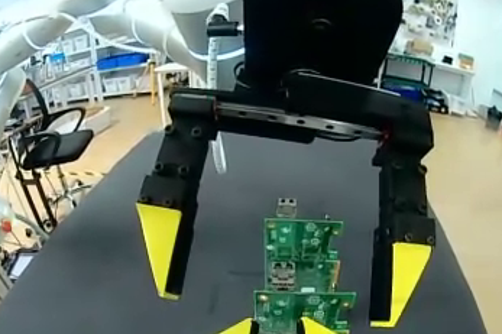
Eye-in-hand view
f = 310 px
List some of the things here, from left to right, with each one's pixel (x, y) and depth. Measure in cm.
- black office chair: [36, 151]; 129.9 cm
- cardboard box: [415, 46]; 353.5 cm

